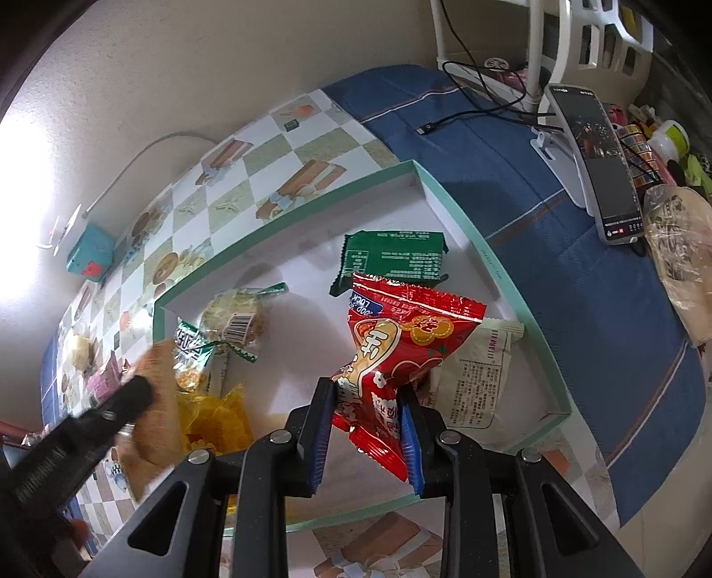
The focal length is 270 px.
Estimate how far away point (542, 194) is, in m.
0.20
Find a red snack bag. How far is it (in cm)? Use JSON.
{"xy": [401, 343], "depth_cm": 10.4}
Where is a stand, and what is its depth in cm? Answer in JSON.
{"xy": [561, 164], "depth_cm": 20.6}
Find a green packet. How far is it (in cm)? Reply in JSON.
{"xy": [392, 260], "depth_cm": 18.3}
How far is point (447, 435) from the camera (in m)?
0.08
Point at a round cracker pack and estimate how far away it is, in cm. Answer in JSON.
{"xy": [234, 318], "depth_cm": 18.6}
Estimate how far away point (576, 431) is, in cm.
13.9
